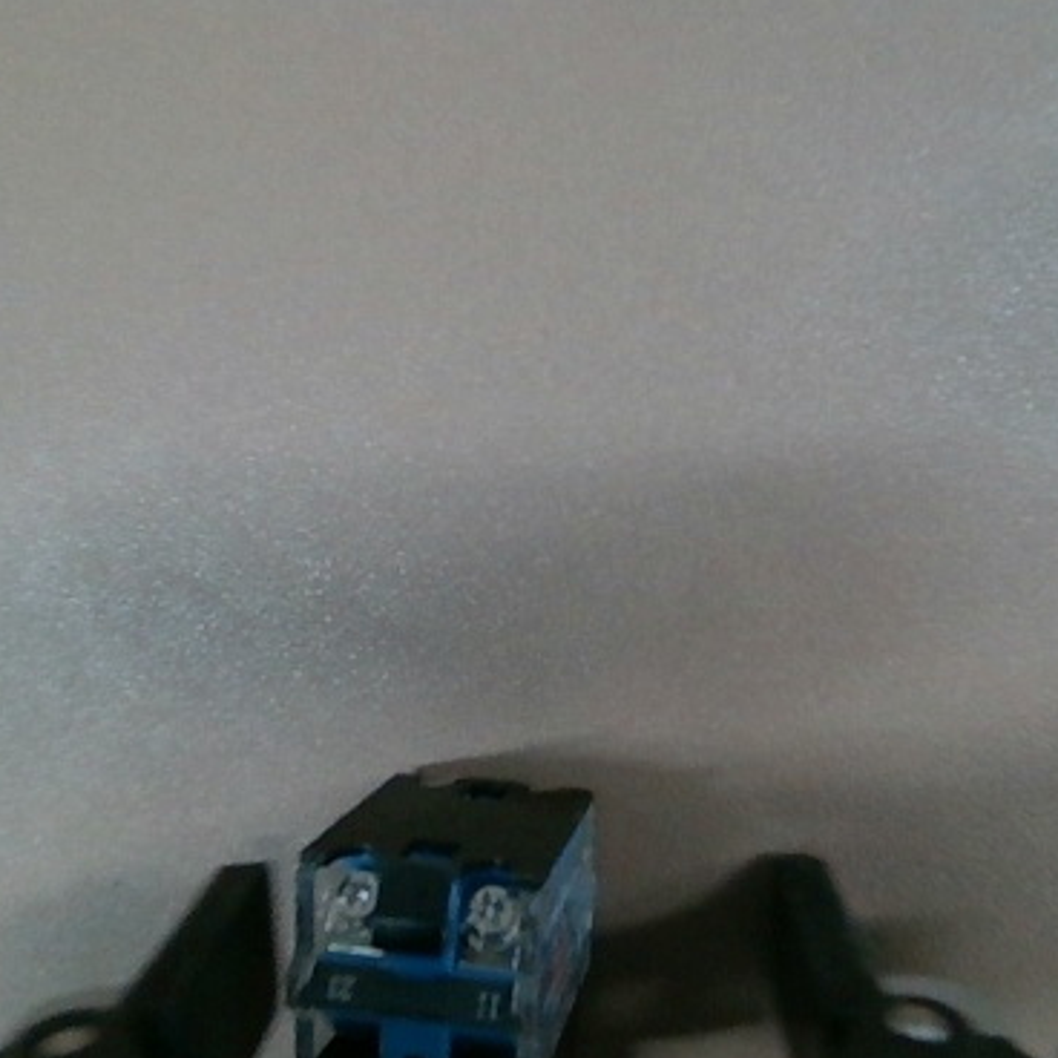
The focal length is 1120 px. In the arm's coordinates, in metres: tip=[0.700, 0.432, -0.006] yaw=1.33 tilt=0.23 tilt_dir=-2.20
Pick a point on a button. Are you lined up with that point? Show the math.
Button: at (441, 953)
Going straight down, the gripper lands at: (522, 901)
Gap right in the image ≈ 0.001 m
Gap up in the image ≈ 0.009 m (measured in the arm's xy plane; from this camera angle, the point appears below the landing spot)
Image right, in the arm's axes = (cos(yaw), sin(yaw)) = (cos(1.33), sin(1.33)) = (0.238, 0.971)
Image up, in the arm's axes = (-sin(yaw), cos(yaw)) = (-0.971, 0.238)
Move = gap right × image right + gap up × image up = 0.001 × (0.238, 0.971) + 0.009 × (-0.971, 0.238) = (-0.009, 0.003) m
Goal = tip + move = (0.700, 0.432) + (-0.009, 0.003) = (0.691, 0.435) m
Length of the move = √((-0.009)² + 0.003²) = 0.009 m
Lined up (within 0.02 m)? 0.009 < 0.02, so yes
